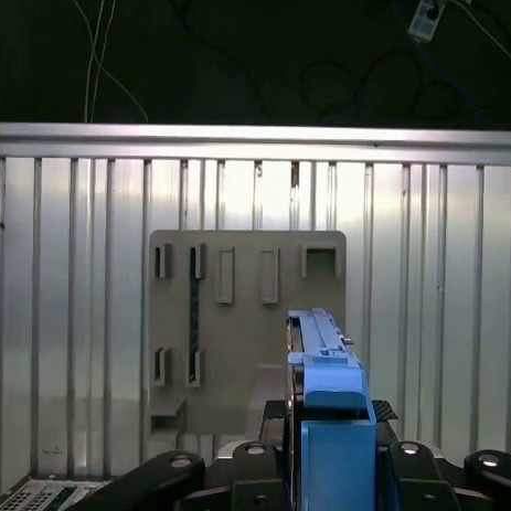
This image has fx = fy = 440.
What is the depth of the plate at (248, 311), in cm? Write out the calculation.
Real size ≈ 21.5 cm
Opposite edges: (245, 231), (245, 434)
Size in the image = 434 - 231 = 203 px
Distance from the camera = focal length × real size / size in the image = 440 × 21.5 / 203 = 46.6 cm
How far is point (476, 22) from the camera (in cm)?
129.2
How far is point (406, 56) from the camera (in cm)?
129.2
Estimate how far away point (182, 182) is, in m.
0.47
